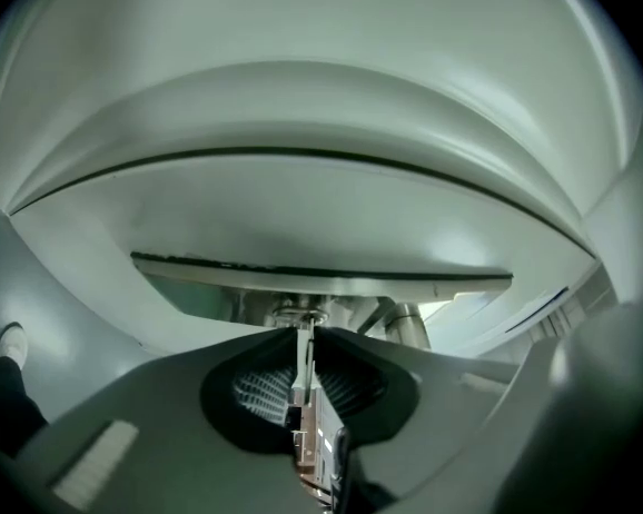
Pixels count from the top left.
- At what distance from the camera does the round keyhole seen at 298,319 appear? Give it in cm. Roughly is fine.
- The depth is 11 centimeters.
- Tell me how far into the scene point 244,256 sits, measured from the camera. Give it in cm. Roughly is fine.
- Estimated at 9 centimeters.
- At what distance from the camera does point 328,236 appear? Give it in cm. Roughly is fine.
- That's 8 centimeters.
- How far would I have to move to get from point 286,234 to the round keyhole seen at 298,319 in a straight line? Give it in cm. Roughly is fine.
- Around 6 centimeters.
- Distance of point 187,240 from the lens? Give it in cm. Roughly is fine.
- It's roughly 8 centimeters from the lens.
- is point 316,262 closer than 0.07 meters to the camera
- no
